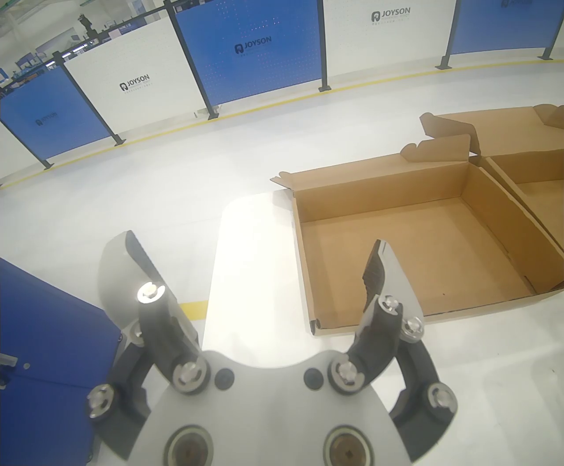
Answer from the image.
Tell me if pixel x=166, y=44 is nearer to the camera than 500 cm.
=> Yes.
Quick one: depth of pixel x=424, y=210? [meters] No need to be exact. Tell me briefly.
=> Pixel x=424, y=210 appears at a camera distance of 0.38 m.
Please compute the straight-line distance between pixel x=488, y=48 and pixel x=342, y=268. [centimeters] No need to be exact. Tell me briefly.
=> Between pixel x=488, y=48 and pixel x=342, y=268, the distance is 400 cm.
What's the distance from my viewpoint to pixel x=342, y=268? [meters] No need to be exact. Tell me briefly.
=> From the lens, pixel x=342, y=268 is about 0.34 m away.
